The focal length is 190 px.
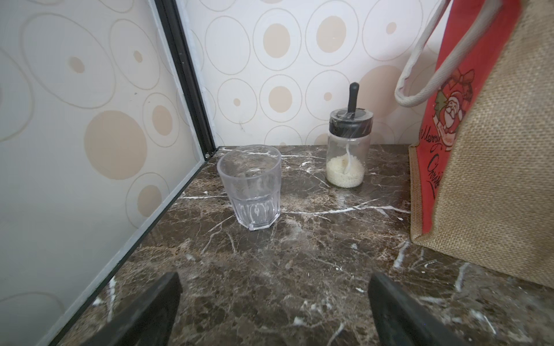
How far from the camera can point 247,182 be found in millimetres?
225

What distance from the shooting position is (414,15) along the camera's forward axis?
14.12 inches

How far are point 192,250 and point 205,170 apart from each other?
0.639 feet

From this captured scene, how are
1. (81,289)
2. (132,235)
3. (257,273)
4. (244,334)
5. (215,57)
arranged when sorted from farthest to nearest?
(215,57) > (132,235) > (81,289) > (257,273) > (244,334)

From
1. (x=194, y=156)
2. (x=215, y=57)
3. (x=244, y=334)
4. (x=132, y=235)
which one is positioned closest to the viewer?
(x=244, y=334)

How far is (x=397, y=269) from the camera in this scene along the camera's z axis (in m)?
0.211

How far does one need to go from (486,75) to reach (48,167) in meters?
0.445

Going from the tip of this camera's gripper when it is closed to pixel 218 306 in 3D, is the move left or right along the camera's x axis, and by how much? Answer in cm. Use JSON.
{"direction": "left", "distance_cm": 5.8}

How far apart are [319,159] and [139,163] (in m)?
0.348

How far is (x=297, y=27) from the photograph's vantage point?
0.395 meters

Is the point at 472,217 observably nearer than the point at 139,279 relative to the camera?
Yes

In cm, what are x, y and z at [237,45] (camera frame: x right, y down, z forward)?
(-8.3, -26.3, 42.7)

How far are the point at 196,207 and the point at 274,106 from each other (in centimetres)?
29.3

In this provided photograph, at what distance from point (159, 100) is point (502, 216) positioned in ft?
1.745

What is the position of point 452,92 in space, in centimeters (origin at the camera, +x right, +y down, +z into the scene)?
(23.4, -10.0, 25.5)

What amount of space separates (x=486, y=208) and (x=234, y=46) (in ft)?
1.576

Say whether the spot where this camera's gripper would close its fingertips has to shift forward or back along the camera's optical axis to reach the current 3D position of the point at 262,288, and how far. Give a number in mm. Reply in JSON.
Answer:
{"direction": "forward", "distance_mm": 113}

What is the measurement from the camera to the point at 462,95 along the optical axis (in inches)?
9.23

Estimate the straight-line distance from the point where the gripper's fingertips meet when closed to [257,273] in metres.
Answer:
0.141

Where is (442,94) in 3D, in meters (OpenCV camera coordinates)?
(0.240, -0.104, 0.276)

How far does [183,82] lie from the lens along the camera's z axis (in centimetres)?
45.1

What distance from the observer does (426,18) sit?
35.8 centimetres

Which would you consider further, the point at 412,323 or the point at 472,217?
the point at 472,217

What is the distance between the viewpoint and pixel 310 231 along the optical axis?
0.263 m

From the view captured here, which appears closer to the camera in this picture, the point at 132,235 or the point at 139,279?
the point at 139,279

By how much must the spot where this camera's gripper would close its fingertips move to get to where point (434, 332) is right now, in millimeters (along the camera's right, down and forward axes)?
(50, -4, -35)

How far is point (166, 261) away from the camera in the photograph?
0.247 m
